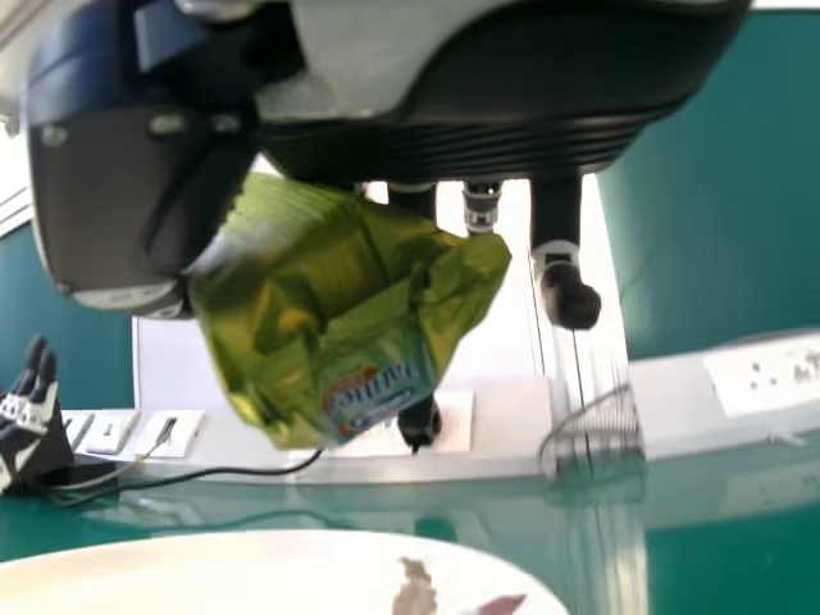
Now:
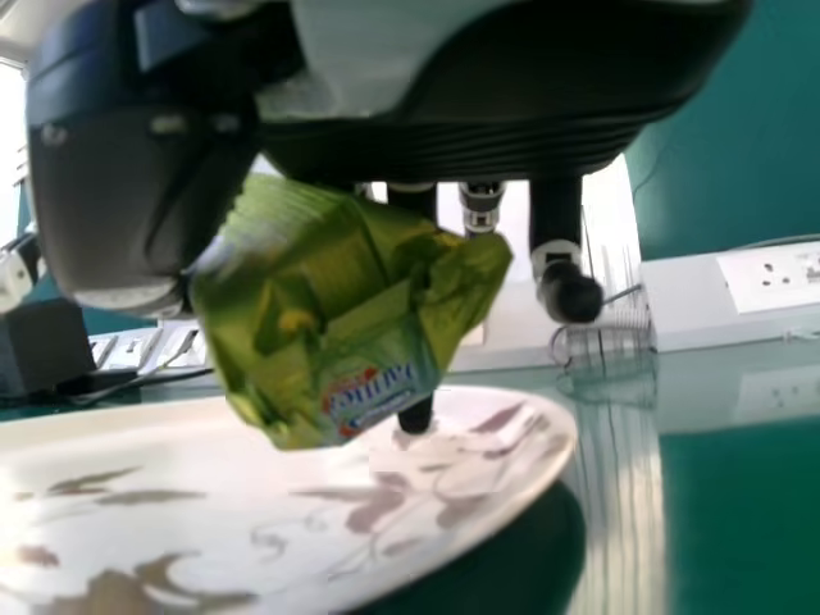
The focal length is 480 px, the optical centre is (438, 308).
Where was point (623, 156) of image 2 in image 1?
[609, 254]
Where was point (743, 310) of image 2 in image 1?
[731, 414]
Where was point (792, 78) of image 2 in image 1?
[779, 169]
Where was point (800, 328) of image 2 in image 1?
[786, 429]
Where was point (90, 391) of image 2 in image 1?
[69, 483]
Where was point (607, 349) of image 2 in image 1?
[595, 453]
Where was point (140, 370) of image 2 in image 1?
[118, 456]
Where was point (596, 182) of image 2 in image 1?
hidden
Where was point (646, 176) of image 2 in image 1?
[632, 277]
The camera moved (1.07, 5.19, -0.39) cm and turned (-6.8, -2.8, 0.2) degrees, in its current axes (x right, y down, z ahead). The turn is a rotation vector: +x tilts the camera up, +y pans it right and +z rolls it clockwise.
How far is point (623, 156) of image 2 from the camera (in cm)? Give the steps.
Same point in image 1: (609, 254)
Lens distortion: too large to triangulate
Depth ≈ 54.0 cm
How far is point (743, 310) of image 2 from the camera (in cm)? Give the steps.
Same point in image 1: (731, 414)
Lens distortion: too large to triangulate
Depth ≈ 41.0 cm
